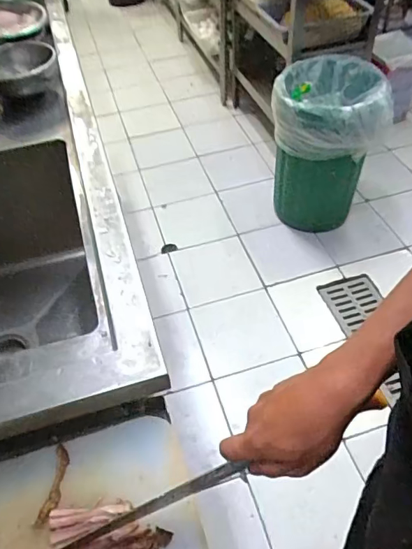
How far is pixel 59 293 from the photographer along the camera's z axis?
3.246 ft

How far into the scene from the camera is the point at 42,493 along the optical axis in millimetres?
465

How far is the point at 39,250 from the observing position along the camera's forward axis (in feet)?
3.463

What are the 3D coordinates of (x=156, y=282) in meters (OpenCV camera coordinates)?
(-0.191, 0.031, 1.684)

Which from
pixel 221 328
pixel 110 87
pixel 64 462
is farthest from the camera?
pixel 110 87

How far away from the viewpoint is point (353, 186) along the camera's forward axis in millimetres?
1691

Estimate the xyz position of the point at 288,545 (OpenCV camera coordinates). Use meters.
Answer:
(0.203, 0.665, 1.081)

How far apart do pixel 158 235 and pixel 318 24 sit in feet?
3.404

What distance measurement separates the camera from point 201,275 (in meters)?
1.685

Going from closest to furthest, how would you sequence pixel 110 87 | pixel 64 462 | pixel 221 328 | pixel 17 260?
pixel 64 462
pixel 17 260
pixel 221 328
pixel 110 87

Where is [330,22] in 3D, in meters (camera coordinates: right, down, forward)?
(0.489, -0.987, 1.730)

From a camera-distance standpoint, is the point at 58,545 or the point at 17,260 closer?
the point at 58,545

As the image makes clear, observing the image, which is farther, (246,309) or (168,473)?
(246,309)

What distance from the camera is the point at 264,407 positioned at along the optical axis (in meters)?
0.403

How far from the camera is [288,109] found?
146.2cm

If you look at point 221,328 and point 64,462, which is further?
point 221,328

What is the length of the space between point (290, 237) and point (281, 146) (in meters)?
0.398

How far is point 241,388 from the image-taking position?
135.6 cm

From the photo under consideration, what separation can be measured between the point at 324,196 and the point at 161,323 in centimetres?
78.2

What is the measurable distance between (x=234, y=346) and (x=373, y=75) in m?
1.046

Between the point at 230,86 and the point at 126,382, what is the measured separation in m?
2.324

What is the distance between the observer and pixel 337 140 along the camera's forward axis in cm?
144.2

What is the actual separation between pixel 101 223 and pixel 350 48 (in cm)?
146.2
